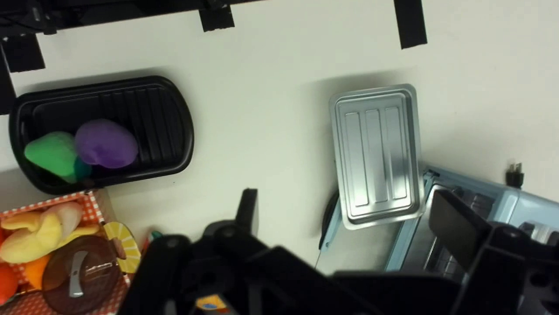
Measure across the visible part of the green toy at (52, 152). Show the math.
Physical size ≈ 7.4 cm
Endpoints: (43, 136), (70, 182)
Size in the image = sqrt((70 - 43)^2 + (182 - 136)^2) = 53 px
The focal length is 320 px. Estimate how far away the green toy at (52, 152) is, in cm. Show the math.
Depth = focal length * physical size / size in the image = 320 * 7.4 / 53 = 44.7 cm
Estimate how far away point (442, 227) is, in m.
0.147
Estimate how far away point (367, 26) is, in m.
0.542
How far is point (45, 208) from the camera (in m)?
0.474
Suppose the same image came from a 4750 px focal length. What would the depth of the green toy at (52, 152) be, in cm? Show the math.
Depth = focal length * physical size / size in the image = 4750 * 7.4 / 53 = 663.2 cm
